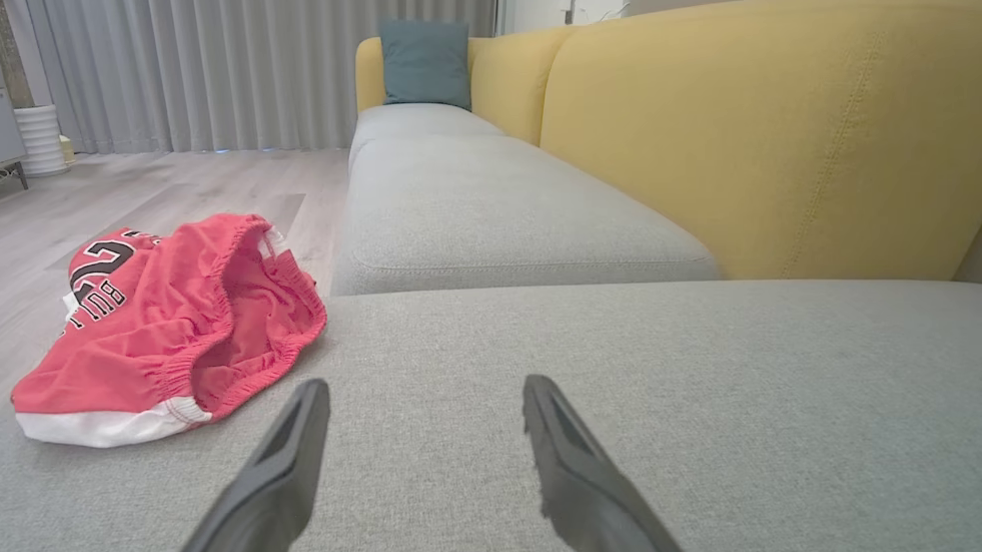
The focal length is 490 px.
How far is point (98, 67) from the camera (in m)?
3.203
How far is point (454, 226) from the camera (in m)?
0.721
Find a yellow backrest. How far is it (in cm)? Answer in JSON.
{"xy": [808, 119], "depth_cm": 59.8}
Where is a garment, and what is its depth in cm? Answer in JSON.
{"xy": [194, 305], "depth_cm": 36.7}
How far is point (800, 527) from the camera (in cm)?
23.2
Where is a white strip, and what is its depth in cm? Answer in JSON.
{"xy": [100, 430], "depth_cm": 28.3}
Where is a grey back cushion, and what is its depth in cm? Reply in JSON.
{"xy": [425, 46], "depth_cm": 253.4}
